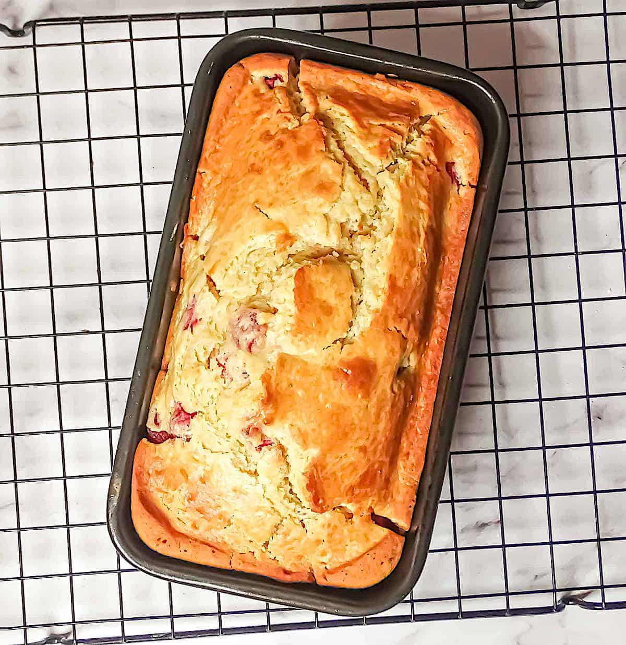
The true length of the dark gray baking pan at (x=454, y=341), not its pixel size, is 23.8 centimetres.
The physical width of the dark gray baking pan at (x=454, y=341) comes out to 13.7 centimetres.
For the baked bread loaf, the width is 11.2 centimetres.
